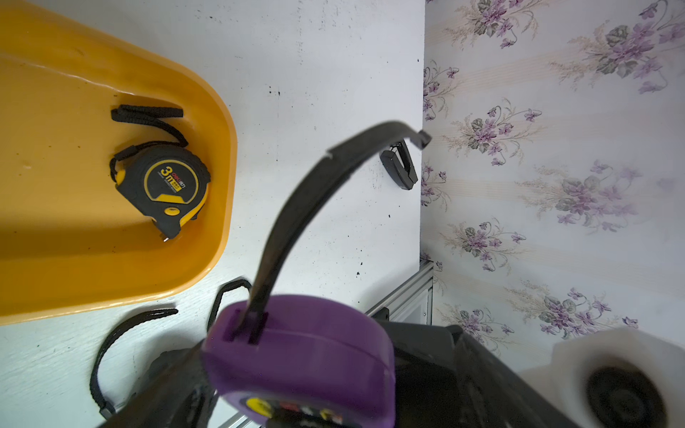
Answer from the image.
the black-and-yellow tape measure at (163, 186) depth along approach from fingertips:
12.6 cm
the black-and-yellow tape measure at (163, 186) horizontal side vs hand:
left
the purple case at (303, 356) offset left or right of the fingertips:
left: 1.1 cm
